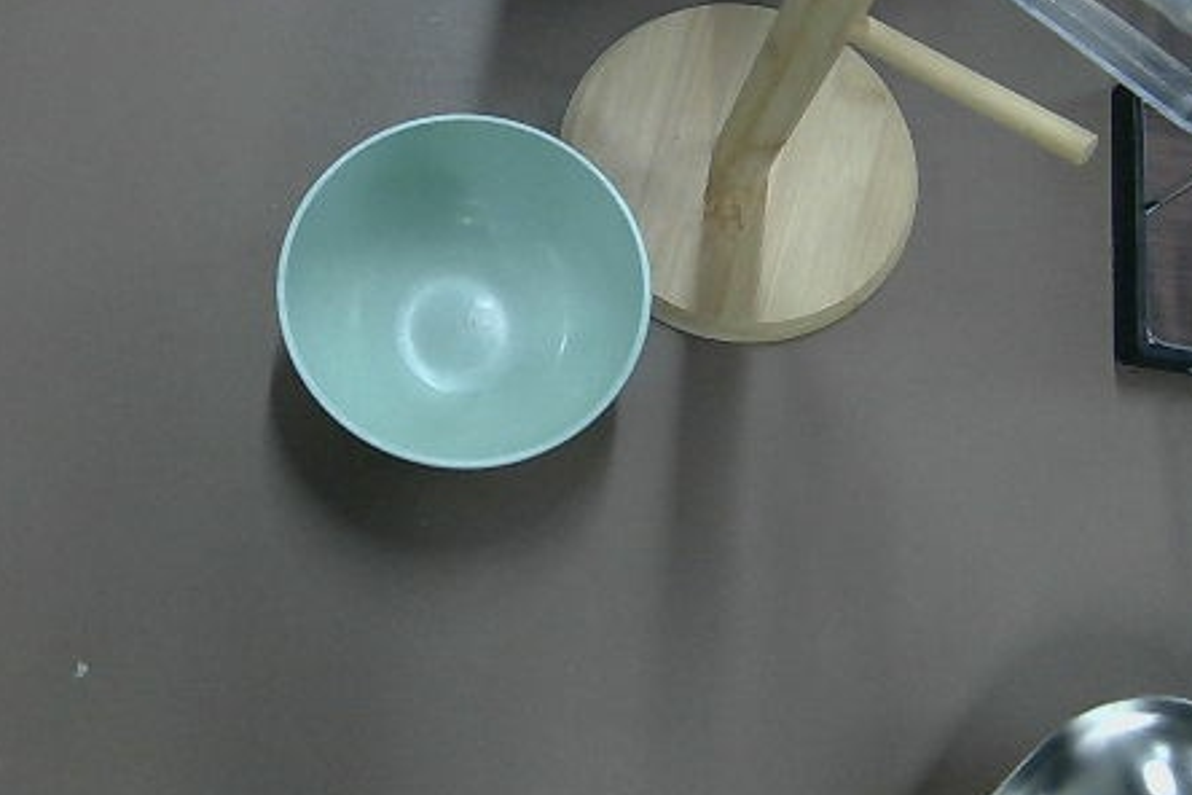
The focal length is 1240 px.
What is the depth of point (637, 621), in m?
0.467
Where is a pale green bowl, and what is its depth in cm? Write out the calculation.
Position in the image: (465, 261)
Opposite edges: (277, 291), (648, 291)
Apparent size = 648 − 277 = 371 px
True size ≈ 13.4 cm
Depth = focal length × true size ÷ apparent size = 1240 × 13.4 ÷ 371 = 44.8 cm
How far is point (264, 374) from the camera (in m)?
0.491
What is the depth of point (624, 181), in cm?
51.3
